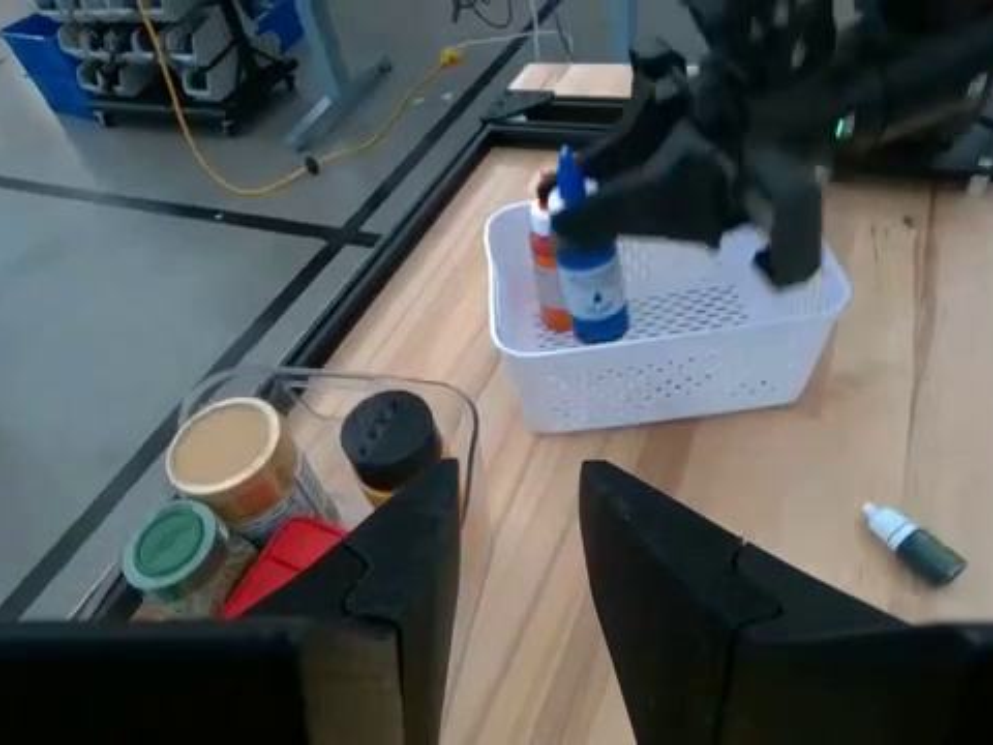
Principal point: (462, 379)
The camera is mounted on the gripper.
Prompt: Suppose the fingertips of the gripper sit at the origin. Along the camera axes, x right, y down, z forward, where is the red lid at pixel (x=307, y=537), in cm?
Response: (-8.3, 5.5, 20.4)

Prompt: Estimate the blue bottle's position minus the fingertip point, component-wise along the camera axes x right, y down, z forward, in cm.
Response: (5.8, -8.2, 25.4)

